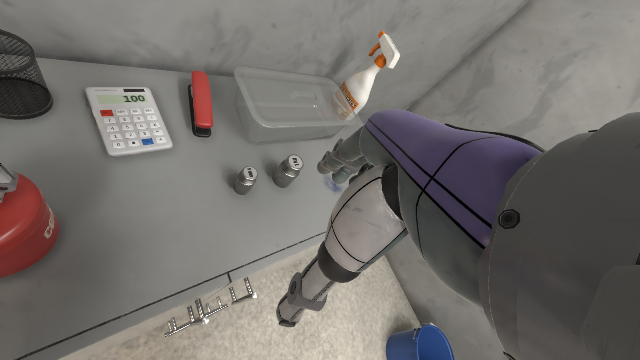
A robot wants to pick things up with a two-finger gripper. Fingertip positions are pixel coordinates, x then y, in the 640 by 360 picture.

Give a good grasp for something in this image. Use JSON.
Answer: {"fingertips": [[185, 100], [213, 104]]}

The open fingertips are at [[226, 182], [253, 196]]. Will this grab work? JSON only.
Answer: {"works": false, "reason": "slips"}

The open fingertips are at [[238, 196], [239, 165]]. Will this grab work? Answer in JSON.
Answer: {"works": true}

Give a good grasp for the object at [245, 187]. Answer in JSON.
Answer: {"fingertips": [[232, 173], [258, 188]]}

